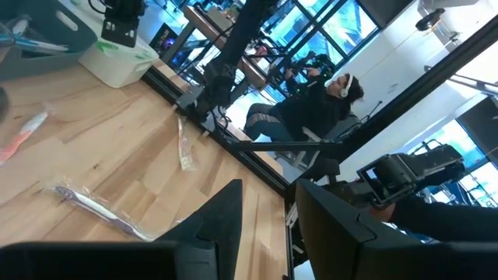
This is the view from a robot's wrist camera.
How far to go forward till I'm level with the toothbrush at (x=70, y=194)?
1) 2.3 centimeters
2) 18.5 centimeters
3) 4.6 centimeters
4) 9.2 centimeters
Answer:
2
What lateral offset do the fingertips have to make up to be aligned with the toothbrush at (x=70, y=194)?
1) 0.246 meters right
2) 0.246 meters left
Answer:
2
